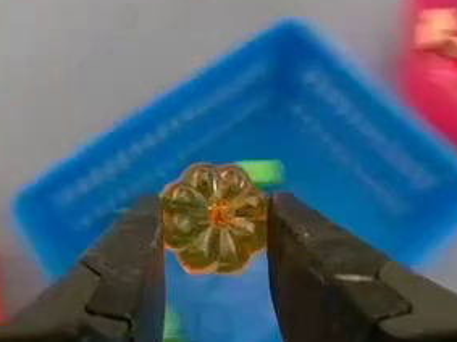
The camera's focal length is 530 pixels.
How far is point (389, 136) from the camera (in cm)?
21.9
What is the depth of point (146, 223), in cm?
8.9
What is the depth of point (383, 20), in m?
0.306
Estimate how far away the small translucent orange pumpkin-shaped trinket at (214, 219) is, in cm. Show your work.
Actual size ≈ 2.1 cm
Opposite edges: (214, 165), (214, 273)
Size in the image = 273 - 165 = 108 px
Depth = focal length × actual size / size in the image = 530 × 2.1 / 108 = 10.3 cm
